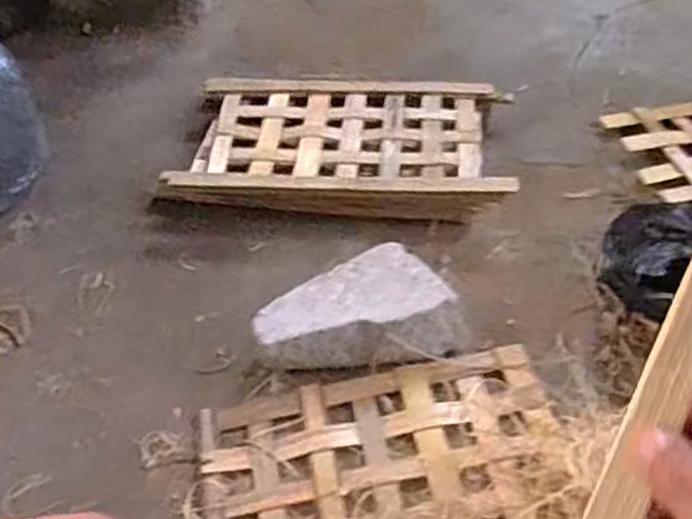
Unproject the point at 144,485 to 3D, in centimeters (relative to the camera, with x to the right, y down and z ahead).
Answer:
(-19.5, 21.8, 72.7)

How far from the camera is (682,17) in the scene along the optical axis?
120.9 centimetres

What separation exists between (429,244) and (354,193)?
0.114 meters

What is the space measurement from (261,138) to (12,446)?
18.69 inches

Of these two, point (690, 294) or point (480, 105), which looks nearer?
point (690, 294)

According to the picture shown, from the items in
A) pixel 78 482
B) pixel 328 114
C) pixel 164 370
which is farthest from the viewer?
pixel 328 114

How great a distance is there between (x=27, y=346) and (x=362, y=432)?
15.75 inches

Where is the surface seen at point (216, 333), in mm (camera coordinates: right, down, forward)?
(-146, 83, 846)

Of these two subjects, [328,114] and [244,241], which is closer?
[244,241]

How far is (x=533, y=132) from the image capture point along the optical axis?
106.8 cm

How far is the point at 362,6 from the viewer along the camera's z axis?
1.300 metres

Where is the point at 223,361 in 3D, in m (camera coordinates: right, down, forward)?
(-0.133, 0.111, 0.820)

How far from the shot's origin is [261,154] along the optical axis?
38.34 inches

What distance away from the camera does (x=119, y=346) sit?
0.847 m

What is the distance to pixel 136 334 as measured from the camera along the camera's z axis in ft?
2.806

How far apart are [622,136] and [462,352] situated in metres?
0.414

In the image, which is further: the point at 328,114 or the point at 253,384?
the point at 328,114

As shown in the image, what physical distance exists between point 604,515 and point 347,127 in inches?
30.58

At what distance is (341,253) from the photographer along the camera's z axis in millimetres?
920

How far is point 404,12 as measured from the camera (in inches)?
50.46

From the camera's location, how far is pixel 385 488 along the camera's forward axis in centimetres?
71.3

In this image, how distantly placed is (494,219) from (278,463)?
416mm

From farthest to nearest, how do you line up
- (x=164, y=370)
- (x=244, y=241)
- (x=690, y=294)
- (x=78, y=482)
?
(x=244, y=241) > (x=164, y=370) > (x=78, y=482) > (x=690, y=294)
